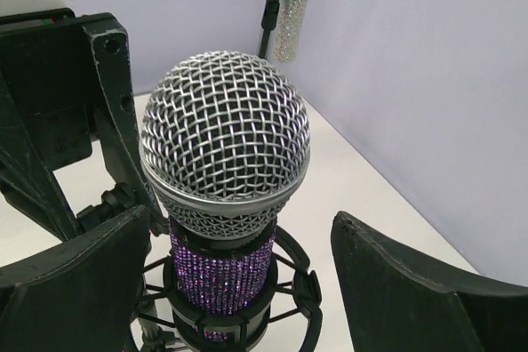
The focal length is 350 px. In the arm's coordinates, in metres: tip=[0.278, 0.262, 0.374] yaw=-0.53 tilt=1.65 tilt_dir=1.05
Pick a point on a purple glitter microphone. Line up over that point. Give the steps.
Purple glitter microphone: at (227, 153)
Going straight down, the gripper lands at: (238, 217)
Gap right in the image ≈ -0.011 m
Gap up in the image ≈ -0.020 m (as if seen from straight overhead; perspective puts the point's pixel above the landing spot)
Image right, in the arm's axes = (cos(yaw), sin(yaw)) = (cos(-0.53), sin(-0.53)) = (0.863, -0.506)
Image up, in the arm's axes = (-sin(yaw), cos(yaw)) = (0.506, 0.863)
Move = gap right * image right + gap up * image up = -0.011 * (0.863, -0.506) + (-0.020) * (0.506, 0.863) = (-0.020, -0.012) m
New position = tip + move = (0.278, 0.262) + (-0.020, -0.012) = (0.258, 0.250) m
Length of the move = sqrt((-0.020)^2 + (-0.012)^2) = 0.023 m
Already lined up (within 0.02 m)? 0.023 >= 0.02, so no
